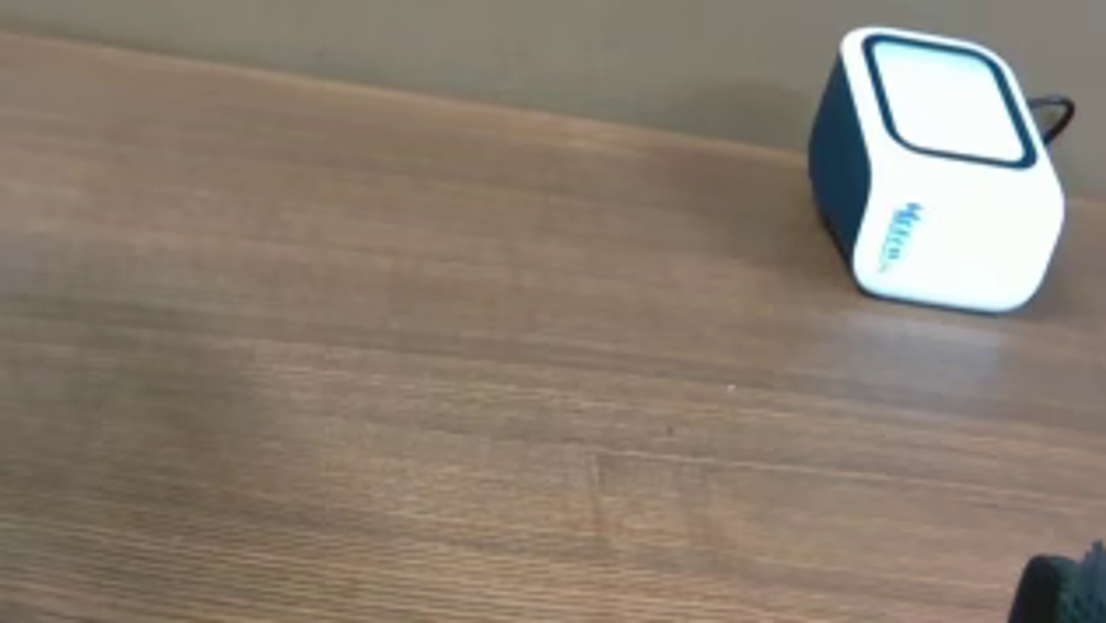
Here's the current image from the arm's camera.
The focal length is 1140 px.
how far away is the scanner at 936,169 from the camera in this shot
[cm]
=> That's 49.1 centimetres.
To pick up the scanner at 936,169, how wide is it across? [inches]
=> My estimate is 4.5 inches.
